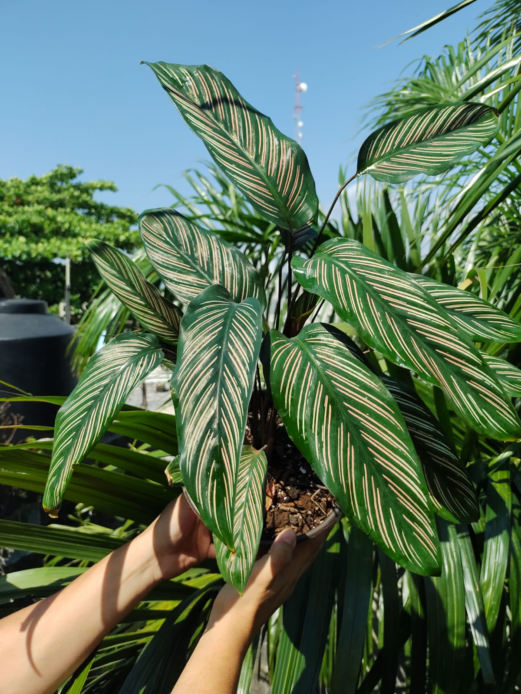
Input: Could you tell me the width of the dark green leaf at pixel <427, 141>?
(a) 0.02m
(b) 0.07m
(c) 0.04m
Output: (b)
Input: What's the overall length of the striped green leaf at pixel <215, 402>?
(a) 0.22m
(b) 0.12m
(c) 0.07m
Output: (a)
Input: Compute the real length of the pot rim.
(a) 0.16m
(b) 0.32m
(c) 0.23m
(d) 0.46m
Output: (a)
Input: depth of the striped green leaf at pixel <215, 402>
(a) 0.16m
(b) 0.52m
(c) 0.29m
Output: (b)
